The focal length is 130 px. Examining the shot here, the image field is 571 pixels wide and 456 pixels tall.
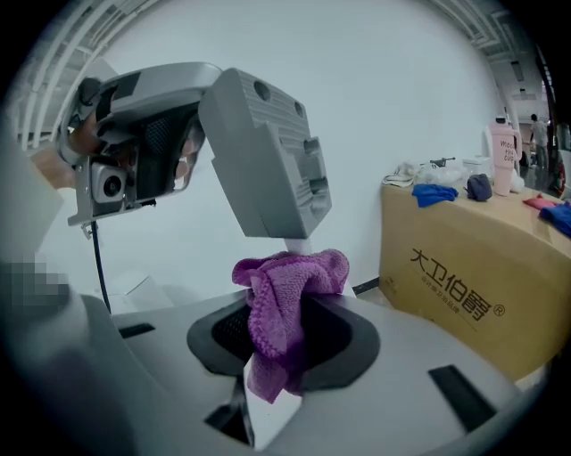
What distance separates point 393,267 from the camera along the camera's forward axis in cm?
52.5

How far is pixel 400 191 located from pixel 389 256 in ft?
1.04

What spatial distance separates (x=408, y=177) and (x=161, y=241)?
3.839 ft

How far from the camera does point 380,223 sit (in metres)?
0.57

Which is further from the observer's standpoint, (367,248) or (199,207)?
(367,248)

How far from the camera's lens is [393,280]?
534 millimetres

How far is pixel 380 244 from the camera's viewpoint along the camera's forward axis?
2.007 feet

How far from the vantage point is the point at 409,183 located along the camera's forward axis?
1.396 ft

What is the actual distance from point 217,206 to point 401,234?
74.2 cm

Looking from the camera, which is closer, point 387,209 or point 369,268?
point 387,209

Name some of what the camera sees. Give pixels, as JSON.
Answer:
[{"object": "purple cloth", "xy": [285, 286]}, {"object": "thin white handle", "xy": [298, 245]}]

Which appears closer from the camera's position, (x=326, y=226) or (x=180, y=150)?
(x=180, y=150)

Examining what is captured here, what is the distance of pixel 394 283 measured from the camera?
0.53 metres

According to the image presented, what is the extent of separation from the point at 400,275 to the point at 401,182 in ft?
1.34

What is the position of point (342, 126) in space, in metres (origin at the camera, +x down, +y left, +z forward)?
(-0.375, -0.208, 0.422)

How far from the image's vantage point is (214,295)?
660 mm

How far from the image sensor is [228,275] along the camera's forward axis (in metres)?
0.61

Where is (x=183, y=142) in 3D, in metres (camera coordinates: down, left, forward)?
(-0.065, 0.081, 0.080)
